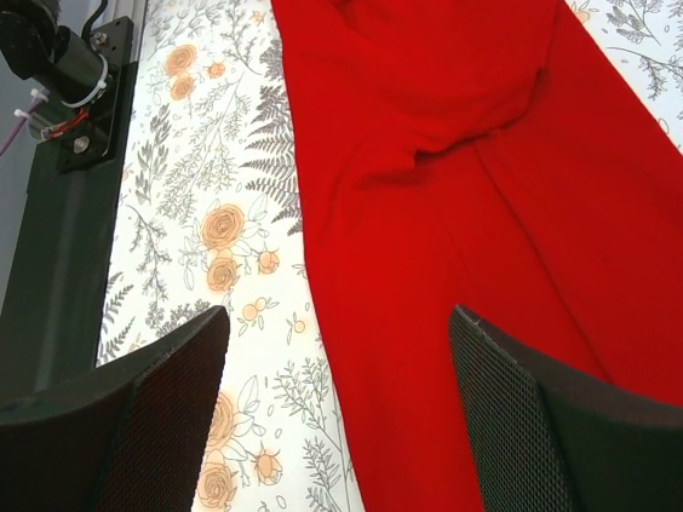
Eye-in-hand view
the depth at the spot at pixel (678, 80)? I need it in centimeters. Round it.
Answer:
Approximately 29 cm
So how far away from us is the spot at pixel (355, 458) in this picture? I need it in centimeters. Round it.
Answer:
Approximately 27 cm
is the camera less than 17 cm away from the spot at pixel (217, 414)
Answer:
No
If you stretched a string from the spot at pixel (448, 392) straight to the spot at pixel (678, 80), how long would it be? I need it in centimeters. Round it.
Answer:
Approximately 24 cm
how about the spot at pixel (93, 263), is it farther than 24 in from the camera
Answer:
No
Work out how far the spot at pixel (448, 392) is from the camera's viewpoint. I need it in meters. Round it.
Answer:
Approximately 0.27 m
